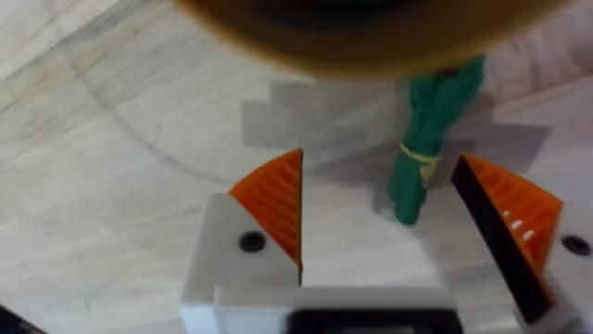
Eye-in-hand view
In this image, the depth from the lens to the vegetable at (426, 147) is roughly 7.1in.
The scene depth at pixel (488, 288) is 10.1in.
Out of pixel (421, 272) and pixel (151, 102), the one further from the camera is pixel (421, 272).
